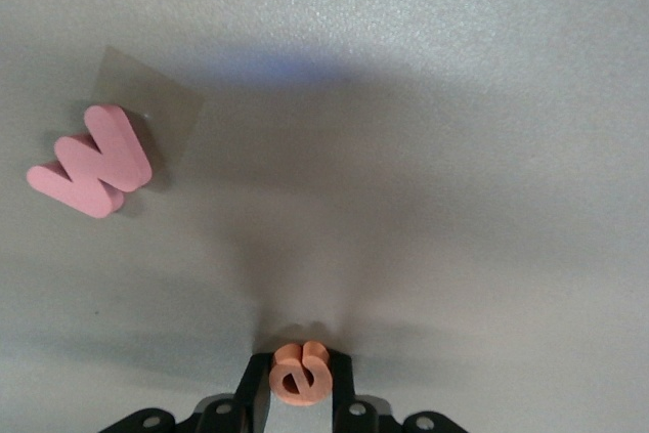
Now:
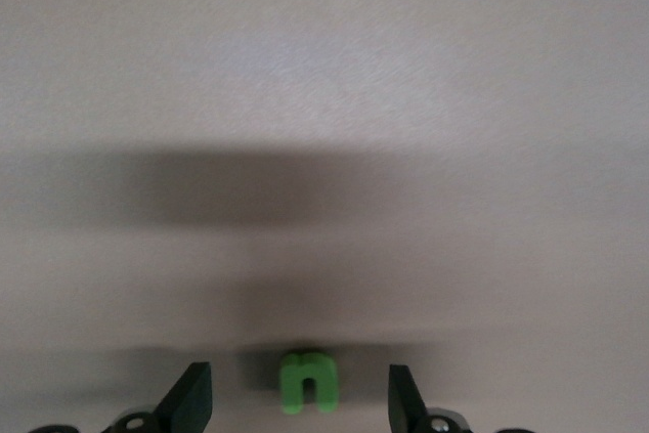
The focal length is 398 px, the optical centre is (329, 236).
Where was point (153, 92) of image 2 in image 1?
out of view
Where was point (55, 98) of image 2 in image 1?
out of view
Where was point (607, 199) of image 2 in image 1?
out of view
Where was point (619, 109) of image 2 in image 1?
out of view
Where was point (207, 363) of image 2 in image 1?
on the gripper
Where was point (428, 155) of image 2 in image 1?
out of view
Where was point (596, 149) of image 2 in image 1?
out of view
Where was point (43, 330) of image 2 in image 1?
out of view
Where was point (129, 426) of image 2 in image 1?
on the gripper
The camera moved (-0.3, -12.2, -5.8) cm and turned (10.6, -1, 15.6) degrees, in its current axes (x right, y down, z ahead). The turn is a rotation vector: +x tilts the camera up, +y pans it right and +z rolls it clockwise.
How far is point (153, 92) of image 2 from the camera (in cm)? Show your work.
Same point in image 1: out of view, so can't triangulate
Depth by eye ~ 14.2 cm
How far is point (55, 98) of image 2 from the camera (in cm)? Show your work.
Same point in image 1: out of view, so can't triangulate
Depth by eye ~ 14.1 cm
